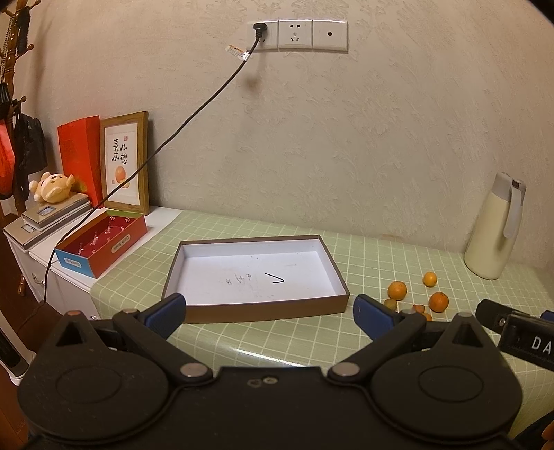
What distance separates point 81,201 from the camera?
795 mm

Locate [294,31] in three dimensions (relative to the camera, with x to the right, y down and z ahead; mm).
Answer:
(56, -505, 492)

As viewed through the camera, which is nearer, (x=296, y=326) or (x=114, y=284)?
(x=296, y=326)

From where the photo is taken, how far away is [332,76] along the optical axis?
53.4cm

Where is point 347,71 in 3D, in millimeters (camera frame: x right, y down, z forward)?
(185, -396, 516)

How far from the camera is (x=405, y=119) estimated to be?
528 millimetres

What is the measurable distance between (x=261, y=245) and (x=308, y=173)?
239mm

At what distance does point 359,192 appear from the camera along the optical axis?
0.655 meters

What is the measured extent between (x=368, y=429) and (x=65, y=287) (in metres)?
0.778

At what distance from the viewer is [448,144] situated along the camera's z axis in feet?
1.693

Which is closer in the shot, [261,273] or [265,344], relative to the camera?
[265,344]

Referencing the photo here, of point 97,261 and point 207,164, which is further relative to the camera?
point 207,164

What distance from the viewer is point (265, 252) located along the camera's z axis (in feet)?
1.984

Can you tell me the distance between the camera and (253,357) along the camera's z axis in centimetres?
36.9

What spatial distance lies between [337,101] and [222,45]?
352 mm

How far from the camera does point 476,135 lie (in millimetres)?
471

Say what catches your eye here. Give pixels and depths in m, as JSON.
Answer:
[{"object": "box", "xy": [256, 273], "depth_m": 0.547}]

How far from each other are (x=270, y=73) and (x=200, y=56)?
220 millimetres
